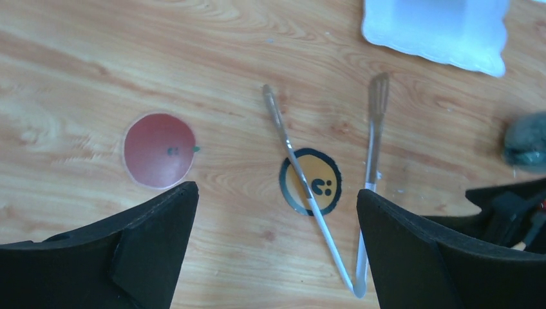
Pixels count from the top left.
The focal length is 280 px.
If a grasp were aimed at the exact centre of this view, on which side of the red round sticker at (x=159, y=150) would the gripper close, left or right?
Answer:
right
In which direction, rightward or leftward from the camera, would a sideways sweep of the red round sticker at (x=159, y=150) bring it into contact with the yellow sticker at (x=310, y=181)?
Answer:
rightward
